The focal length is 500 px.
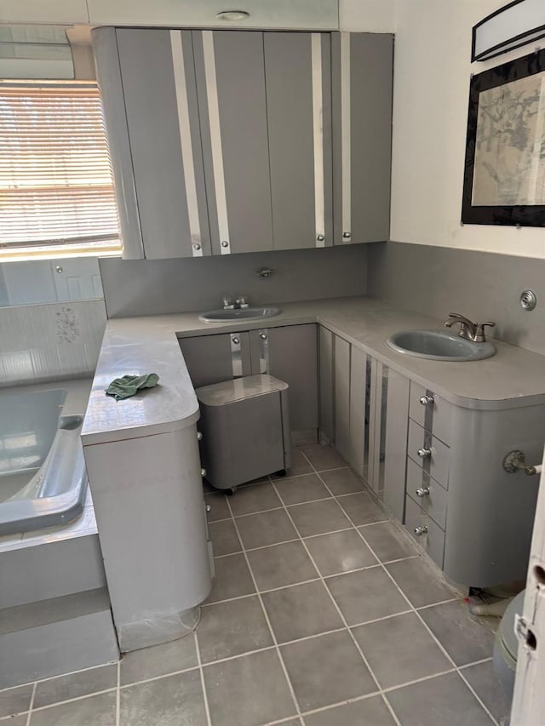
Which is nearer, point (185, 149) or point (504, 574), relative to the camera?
point (504, 574)

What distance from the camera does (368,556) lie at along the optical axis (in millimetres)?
2061

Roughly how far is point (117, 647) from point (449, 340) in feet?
5.77

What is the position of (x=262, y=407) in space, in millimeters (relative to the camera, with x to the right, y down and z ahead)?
(-49, 220, 2500)

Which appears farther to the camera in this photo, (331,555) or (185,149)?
(185,149)

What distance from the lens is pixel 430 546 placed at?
188 cm

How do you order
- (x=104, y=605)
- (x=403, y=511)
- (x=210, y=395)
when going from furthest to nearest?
(x=210, y=395) > (x=403, y=511) > (x=104, y=605)

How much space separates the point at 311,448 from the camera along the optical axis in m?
2.96

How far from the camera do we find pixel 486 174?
210cm

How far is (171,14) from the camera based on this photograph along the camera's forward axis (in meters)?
2.42

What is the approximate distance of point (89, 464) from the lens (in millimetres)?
1480

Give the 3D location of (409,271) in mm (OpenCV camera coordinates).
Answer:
(761, -512, 2797)

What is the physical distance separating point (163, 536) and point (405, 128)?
2.36m

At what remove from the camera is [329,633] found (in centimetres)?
170

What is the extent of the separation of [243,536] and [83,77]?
248cm

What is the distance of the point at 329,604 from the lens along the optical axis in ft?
5.99

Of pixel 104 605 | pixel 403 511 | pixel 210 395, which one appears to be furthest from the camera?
pixel 210 395

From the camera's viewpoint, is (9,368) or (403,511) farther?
(9,368)

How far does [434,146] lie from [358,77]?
0.63 m

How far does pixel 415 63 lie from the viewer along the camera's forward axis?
253cm

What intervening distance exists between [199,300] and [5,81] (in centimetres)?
150

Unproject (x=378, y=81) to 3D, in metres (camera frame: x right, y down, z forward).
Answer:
(0.57, -1.53, 2.72)

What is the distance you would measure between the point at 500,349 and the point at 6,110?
8.85 ft
